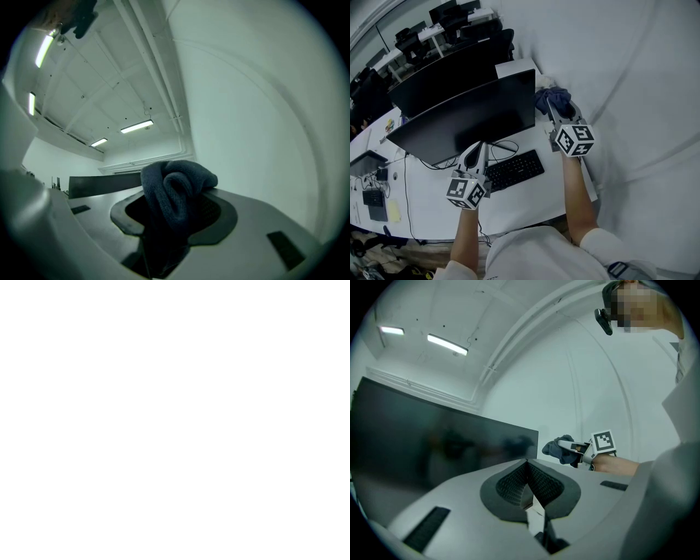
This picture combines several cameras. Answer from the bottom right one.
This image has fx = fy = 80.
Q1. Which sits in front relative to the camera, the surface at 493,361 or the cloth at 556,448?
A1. It's the cloth at 556,448.

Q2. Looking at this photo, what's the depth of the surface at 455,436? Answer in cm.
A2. Maybe 14.4 centimeters.

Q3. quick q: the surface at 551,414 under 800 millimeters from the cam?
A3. yes

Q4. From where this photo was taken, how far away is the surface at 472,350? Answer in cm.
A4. Roughly 177.3 centimeters from the viewpoint.

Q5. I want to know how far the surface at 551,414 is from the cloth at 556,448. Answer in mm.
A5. They're about 403 millimeters apart.

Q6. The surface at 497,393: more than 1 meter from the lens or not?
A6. yes

